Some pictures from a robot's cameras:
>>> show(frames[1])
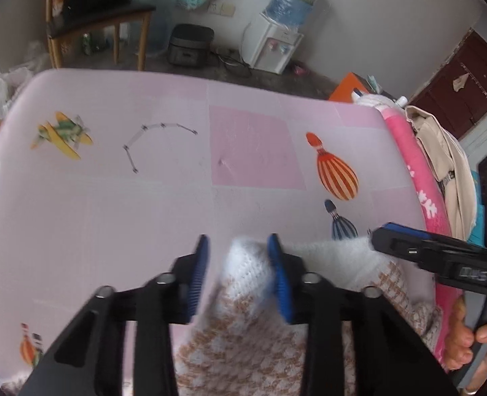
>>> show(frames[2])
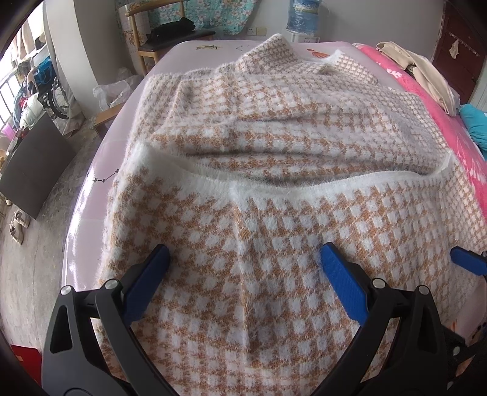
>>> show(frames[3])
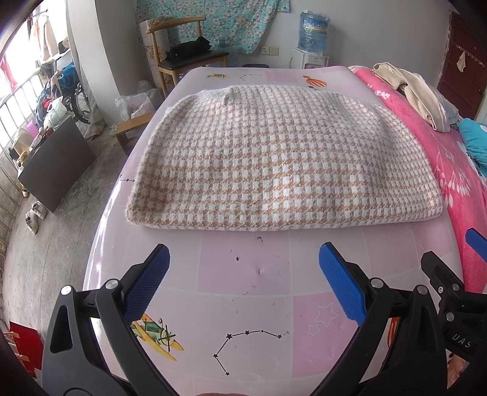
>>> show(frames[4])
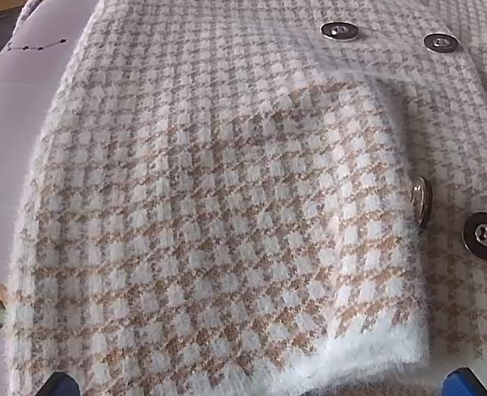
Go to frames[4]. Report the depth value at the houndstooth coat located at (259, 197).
174 millimetres

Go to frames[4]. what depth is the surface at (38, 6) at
335 millimetres

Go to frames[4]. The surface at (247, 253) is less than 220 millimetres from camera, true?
Yes

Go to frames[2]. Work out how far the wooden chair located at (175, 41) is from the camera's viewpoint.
704 millimetres

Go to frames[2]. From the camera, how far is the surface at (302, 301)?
89 millimetres

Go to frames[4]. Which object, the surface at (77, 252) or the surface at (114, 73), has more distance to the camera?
The surface at (114, 73)

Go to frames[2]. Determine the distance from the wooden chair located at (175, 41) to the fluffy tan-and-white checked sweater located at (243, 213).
1085 millimetres

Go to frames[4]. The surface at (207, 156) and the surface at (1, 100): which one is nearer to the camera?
The surface at (207, 156)

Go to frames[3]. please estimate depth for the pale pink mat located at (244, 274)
180 millimetres

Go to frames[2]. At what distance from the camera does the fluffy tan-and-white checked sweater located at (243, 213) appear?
116 millimetres

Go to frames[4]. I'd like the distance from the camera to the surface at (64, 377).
96 millimetres

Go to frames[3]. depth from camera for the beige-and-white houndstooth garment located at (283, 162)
204 millimetres

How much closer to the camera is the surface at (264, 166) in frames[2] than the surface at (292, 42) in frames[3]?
1144 millimetres

